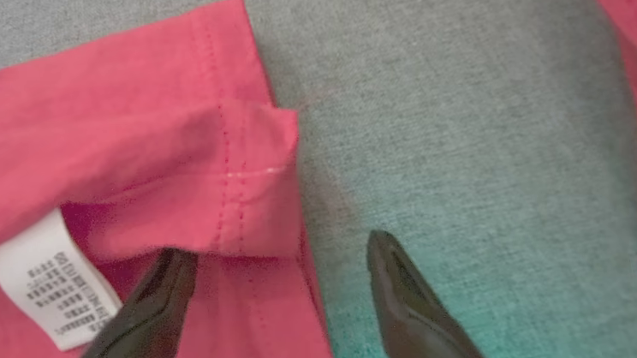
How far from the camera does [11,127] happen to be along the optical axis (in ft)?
0.373

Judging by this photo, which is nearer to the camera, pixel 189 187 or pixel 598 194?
pixel 189 187

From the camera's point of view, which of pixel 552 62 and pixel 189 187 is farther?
pixel 552 62

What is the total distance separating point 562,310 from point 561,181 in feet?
0.110

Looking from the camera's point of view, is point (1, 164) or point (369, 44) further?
point (369, 44)

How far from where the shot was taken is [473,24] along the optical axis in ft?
0.470

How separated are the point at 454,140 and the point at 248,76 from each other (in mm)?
62

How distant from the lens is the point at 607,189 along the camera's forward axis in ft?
0.391

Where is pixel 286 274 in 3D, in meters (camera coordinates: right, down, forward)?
(-0.008, 0.024, 0.107)

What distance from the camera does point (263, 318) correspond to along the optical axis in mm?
104

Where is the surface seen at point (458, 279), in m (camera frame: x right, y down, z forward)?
(0.035, 0.026, 0.113)

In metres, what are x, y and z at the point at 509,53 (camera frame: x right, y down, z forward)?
(0.059, -0.039, 0.138)

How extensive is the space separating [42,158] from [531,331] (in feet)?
0.418

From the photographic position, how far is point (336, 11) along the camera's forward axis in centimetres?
15.2

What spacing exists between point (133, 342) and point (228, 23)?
0.315 ft

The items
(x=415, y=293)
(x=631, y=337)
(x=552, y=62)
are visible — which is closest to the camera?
(x=415, y=293)

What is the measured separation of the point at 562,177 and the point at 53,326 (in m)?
0.137

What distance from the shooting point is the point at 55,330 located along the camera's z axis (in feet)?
0.323

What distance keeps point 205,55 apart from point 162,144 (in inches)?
1.59

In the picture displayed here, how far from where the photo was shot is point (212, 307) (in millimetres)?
104

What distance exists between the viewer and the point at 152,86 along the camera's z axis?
0.120 m

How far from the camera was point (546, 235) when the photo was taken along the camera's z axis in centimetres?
11.6

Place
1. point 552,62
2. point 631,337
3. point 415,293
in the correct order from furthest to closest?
1. point 552,62
2. point 631,337
3. point 415,293
